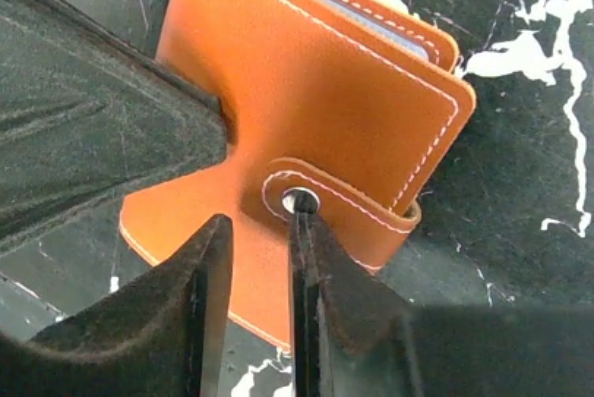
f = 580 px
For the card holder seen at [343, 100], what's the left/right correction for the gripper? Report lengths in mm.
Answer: right by 20
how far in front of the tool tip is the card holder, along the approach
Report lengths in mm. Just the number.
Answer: 11
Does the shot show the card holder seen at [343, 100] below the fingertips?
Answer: no
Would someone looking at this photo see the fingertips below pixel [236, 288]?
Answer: no
